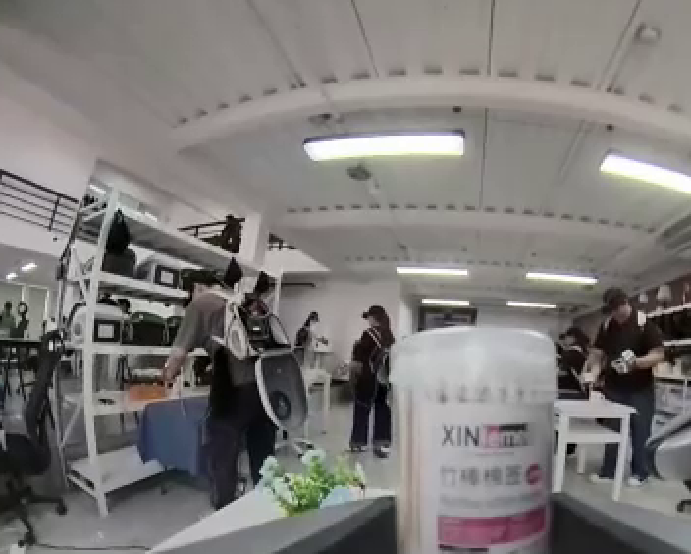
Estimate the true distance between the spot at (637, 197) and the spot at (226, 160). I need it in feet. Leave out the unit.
13.8
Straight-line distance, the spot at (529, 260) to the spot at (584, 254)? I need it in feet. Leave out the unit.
2.9
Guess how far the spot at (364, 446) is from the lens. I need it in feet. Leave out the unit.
9.7
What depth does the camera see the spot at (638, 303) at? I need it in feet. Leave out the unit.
9.6
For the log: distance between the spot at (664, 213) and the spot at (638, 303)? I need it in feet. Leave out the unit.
5.5
